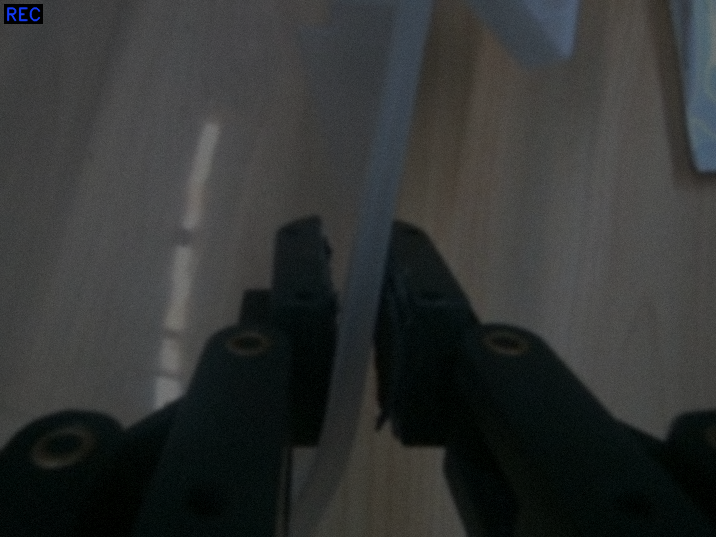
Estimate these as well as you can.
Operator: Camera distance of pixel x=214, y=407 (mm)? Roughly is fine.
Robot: Approximately 62 mm.
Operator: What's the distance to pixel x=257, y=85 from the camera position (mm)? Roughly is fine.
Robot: 198 mm.
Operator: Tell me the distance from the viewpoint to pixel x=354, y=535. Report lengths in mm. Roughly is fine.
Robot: That's 158 mm.
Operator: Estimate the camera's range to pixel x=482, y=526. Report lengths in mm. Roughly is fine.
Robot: Maybe 70 mm.
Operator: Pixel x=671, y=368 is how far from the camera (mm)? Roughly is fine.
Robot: I'd say 167 mm.
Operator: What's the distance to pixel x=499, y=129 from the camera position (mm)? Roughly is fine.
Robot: It's about 190 mm away.
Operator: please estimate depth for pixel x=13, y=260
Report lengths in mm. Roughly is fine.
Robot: 184 mm from the camera.
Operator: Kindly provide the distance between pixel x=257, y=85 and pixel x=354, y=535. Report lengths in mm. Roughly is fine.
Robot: My estimate is 160 mm.
